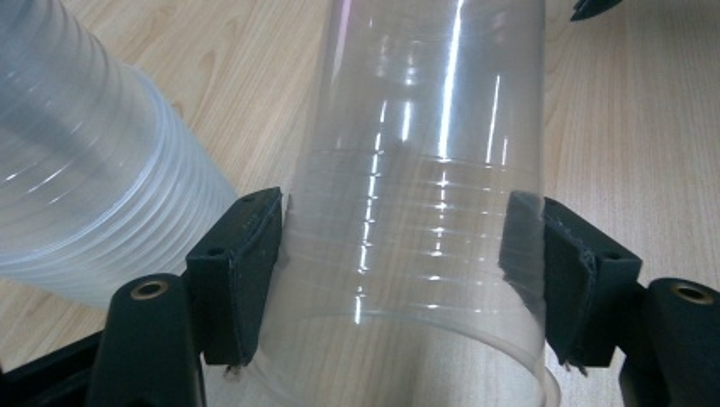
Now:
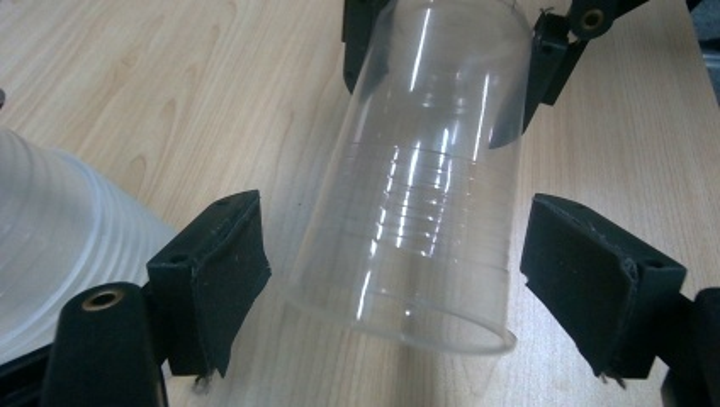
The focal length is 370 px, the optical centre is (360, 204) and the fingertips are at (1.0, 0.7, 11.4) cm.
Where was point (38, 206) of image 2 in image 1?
[109, 110]
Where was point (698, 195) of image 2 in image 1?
out of view
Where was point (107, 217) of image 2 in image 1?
[169, 143]
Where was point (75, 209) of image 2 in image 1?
[141, 123]
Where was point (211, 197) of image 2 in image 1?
[248, 151]
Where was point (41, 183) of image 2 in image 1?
[113, 90]
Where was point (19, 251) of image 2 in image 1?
[83, 155]
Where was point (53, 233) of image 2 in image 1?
[118, 143]
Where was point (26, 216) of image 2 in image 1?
[96, 118]
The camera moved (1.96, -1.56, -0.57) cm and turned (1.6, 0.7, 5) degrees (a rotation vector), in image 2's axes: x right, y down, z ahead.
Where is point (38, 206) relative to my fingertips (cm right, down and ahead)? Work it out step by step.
Match in image 1: (109, 110)
Lens distortion: small
Without the rotation = (109, 110) rotated by (-1.6, -0.7, -5) degrees = (97, 143)
Disparity in y = 143 - 206 = -63 px
Pixels from centre = 143 - 204 = -61 px
Depth = (focal length × move down - pixels from centre × move ahead) / disparity = (370 × (-1.56) - (-61) × (-0.57)) / (-63) = (-577.2 - 34.77) / (-63) = -611.97 / (-63) = 9.7 cm
Right of the camera = (x - centre x) × depth / focal length = (38 - 360) × 9.7 / 370 = -8.4 cm
Down from the camera = (y - centre y) × depth / focal length = (206 - 204) × 9.7 / 370 = 0.1 cm
From the fingertips = (right, down, depth) - fingertips = (-8.4, 0.1, 9.7) - (1.0, 0.7, 11.4) = (-9.4, -0.6, -1.7) cm
Would the fingertips close on that exact spot? no
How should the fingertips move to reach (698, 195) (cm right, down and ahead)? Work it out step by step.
Match in image 1: out of view, so can't triangulate
Estimated depth ≈ 18.8 cm
Right of the camera ≈ 17.4 cm
Down from the camera ≈ -0.4 cm
From the fingertips = (right, down, depth) - fingertips = (17.4, -0.4, 18.8) - (1.0, 0.7, 11.4) = (16.4, -1.1, 7.4) cm
Would the fingertips close on that exact spot? no
